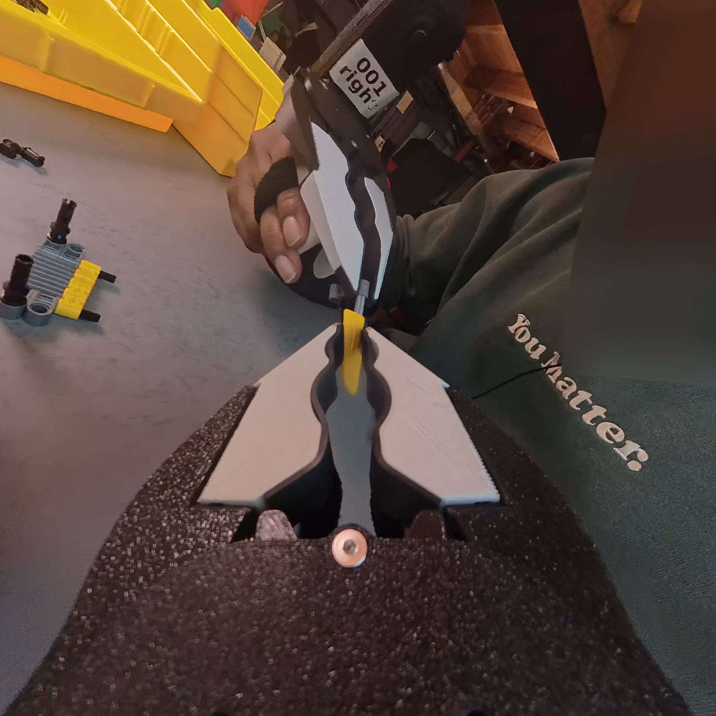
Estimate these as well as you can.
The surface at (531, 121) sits 479.6 cm from the camera.
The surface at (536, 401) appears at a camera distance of 22.0 cm.
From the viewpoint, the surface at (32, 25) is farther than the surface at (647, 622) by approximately 3.0 cm.
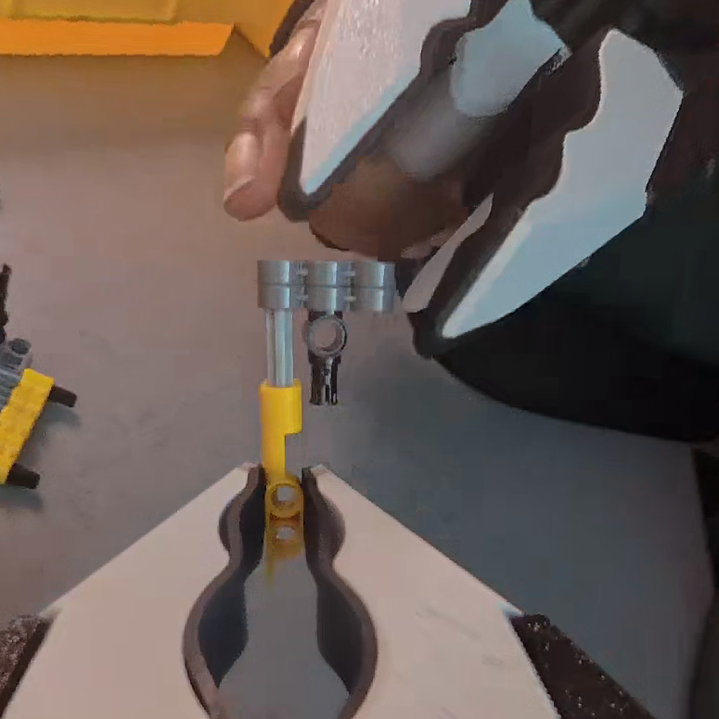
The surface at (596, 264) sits 33.2 cm from the camera.
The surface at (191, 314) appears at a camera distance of 27.0 cm.
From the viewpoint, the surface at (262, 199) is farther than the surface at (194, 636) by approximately 9.1 cm.
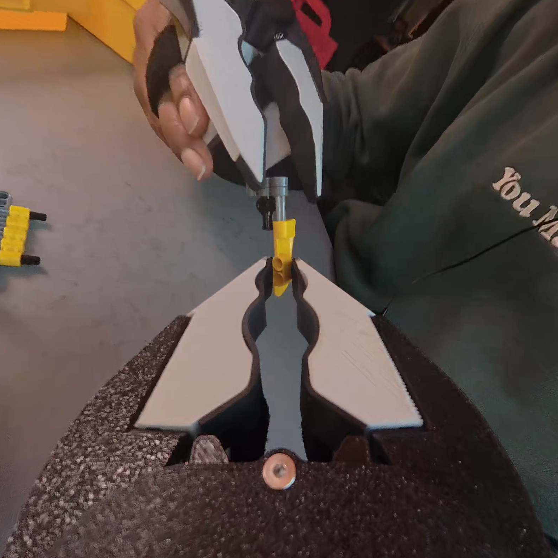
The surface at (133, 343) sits 15.9 cm from the camera.
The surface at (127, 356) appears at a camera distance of 15.4 cm.
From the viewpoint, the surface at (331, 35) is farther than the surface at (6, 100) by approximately 84.7 cm.
